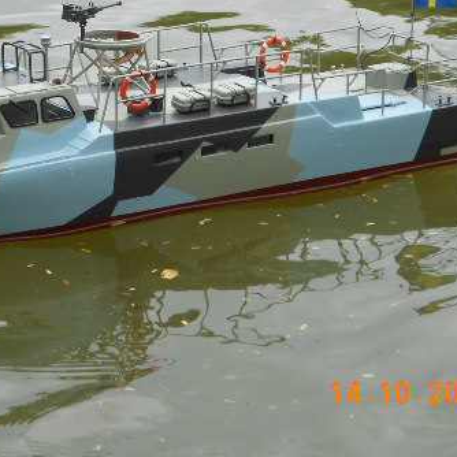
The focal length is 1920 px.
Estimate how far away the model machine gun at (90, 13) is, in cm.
294.5
